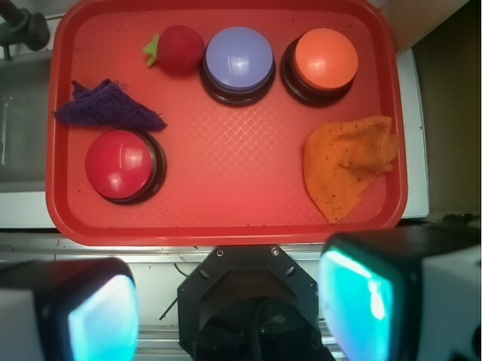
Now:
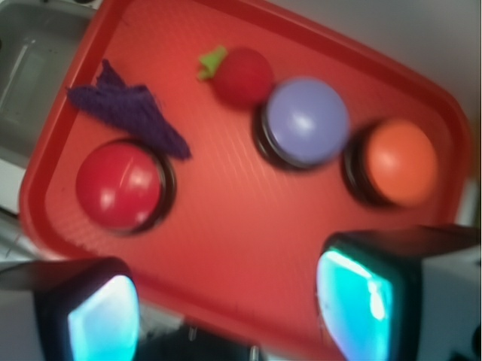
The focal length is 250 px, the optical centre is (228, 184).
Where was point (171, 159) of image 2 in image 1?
[151, 133]
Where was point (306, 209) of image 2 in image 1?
[270, 128]
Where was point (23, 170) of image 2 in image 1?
[43, 191]
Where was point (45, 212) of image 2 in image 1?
[72, 214]
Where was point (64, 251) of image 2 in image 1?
[98, 235]
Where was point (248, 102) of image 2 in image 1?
[190, 64]
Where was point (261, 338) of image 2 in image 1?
[276, 240]
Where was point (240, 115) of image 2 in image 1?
[190, 78]
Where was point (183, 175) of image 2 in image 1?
[165, 141]
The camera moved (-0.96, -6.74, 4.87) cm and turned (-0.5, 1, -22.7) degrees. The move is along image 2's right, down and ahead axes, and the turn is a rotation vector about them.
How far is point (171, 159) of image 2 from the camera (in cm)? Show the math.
Match in image 1: (151, 133)
Lens distortion: small
With the camera's turn undone = (151, 133) rotated by (0.5, -1, 22.7) degrees = (172, 104)
Disparity in y = 104 - 159 = -55 px
Pixels from centre = 104 - 184 = -80 px
Depth = (focal length * move down - pixels from centre * move ahead) / disparity = (250 * (-6.74) - (-80) * 4.87) / (-55) = (-1685 - (-389.6)) / (-55) = -1295.4 / (-55) = 23.6 cm
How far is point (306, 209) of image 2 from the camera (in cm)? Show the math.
Match in image 1: (270, 128)
Lens distortion: small
With the camera's turn undone = (270, 128) rotated by (0.5, -1, 22.7) degrees = (284, 146)
Disparity in y = 146 - 209 = -63 px
Pixels from centre = 146 - 184 = -38 px
Depth = (focal length * move down - pixels from centre * move ahead) / disparity = (250 * (-6.74) - (-38) * 4.87) / (-63) = (-1685 - (-185.06)) / (-63) = -1499.94 / (-63) = 23.8 cm
